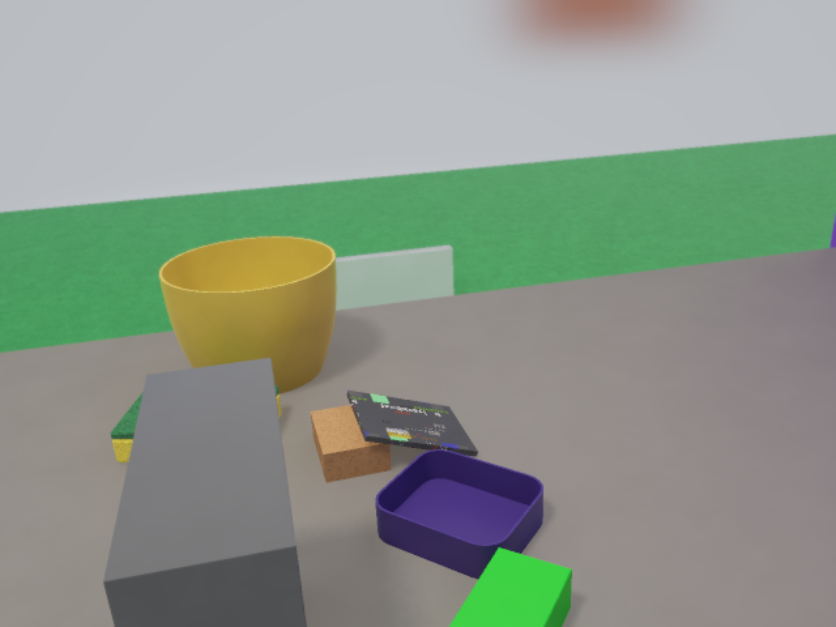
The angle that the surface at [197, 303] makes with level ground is 89°.
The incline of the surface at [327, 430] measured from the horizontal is 0°.
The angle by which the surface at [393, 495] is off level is 90°.
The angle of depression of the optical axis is 22°.
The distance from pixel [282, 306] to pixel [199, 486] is 344 millimetres.
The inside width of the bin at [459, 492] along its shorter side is 76 millimetres.
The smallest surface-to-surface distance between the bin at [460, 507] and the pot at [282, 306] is 175 millimetres.
